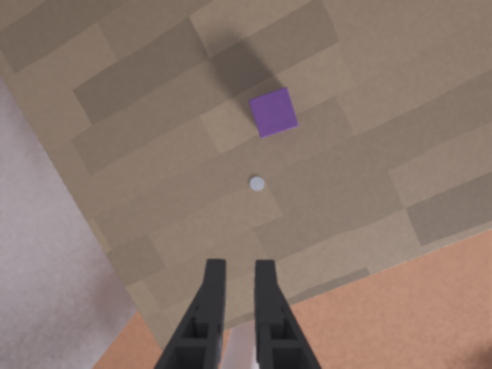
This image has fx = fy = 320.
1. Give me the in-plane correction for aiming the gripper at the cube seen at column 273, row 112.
right 0.034 m, up 0.018 m
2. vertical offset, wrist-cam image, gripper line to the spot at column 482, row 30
up 0.102 m
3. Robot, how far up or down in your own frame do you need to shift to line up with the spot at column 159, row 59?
up 0.070 m
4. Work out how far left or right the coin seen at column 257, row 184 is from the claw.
right 0.018 m
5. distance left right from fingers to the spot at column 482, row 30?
right 0.266 m
